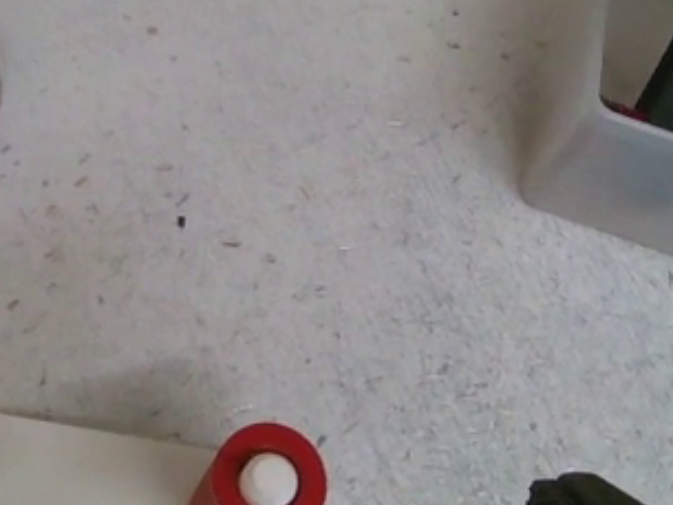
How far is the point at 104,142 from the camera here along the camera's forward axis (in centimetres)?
32.8

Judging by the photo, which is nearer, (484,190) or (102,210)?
(102,210)

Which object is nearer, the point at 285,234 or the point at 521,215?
the point at 285,234

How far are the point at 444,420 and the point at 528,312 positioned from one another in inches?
2.27

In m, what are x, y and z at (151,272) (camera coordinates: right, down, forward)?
(-0.068, 0.007, 0.309)

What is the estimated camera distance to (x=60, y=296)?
29.6cm

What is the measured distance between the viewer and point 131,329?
0.297 meters

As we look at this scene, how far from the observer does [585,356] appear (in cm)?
33.8

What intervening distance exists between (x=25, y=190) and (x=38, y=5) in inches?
3.61

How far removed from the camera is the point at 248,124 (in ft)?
1.142

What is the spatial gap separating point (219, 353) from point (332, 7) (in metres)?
0.173

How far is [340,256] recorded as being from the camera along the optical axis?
33.2cm

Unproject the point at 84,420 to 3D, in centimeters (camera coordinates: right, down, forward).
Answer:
(-8.4, 5.6, 28.0)

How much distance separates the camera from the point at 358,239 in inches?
13.26

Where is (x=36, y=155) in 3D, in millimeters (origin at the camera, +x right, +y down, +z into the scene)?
(-115, -37, 318)

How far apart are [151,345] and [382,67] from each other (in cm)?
16.3

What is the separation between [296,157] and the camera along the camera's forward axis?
347 millimetres

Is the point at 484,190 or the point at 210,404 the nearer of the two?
the point at 210,404

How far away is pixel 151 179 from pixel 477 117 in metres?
0.144

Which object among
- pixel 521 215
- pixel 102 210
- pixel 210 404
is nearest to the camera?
pixel 210 404

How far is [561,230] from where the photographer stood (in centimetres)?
36.3

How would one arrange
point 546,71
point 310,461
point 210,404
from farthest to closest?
point 546,71 > point 210,404 > point 310,461
